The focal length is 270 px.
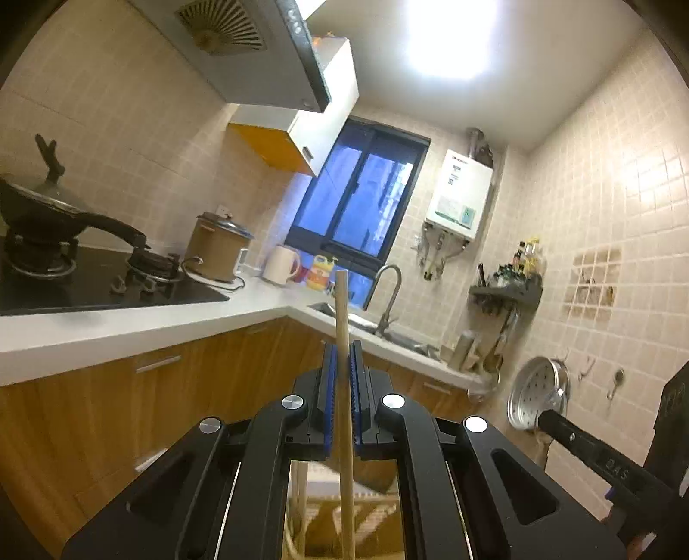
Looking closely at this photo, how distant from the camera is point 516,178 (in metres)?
1.439

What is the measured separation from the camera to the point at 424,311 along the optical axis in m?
1.672

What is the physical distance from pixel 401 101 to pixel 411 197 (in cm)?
76.7

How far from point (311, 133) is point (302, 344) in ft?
3.412

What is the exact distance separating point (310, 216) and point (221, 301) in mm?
1250

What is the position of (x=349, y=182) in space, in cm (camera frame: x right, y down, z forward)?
(3.7, -74.8, 183.5)

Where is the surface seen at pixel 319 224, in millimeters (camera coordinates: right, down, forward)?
(-180, -438, 1869)

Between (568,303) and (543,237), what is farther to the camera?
(543,237)

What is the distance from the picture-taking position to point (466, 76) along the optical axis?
1.062 metres

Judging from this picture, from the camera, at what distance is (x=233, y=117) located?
1021 mm

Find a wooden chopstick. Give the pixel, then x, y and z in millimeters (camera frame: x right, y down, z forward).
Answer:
[342, 310], at (-1, 13, 141)

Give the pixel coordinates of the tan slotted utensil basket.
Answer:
[370, 521]

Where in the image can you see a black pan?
(51,216)

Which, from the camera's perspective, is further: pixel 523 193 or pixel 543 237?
pixel 523 193

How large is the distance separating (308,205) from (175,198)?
107.5 cm

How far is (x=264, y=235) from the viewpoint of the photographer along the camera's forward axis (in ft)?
5.103

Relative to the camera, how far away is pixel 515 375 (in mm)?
910

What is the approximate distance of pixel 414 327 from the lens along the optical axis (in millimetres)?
1680

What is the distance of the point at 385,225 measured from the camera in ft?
5.881

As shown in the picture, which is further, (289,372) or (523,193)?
(523,193)
